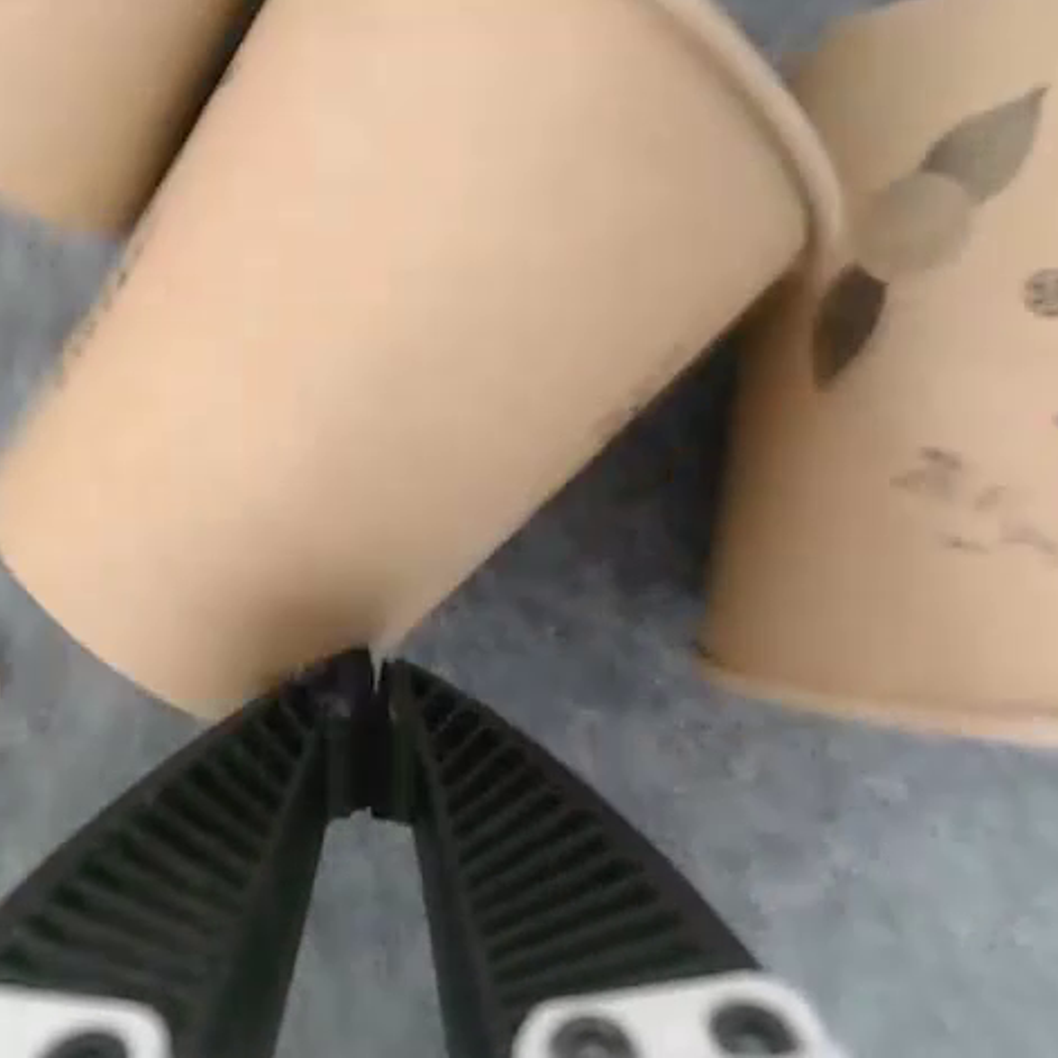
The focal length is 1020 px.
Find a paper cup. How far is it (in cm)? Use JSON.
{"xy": [459, 214], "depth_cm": 9.7}
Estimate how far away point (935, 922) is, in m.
0.18
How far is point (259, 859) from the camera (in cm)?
9.3
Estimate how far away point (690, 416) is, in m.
0.17
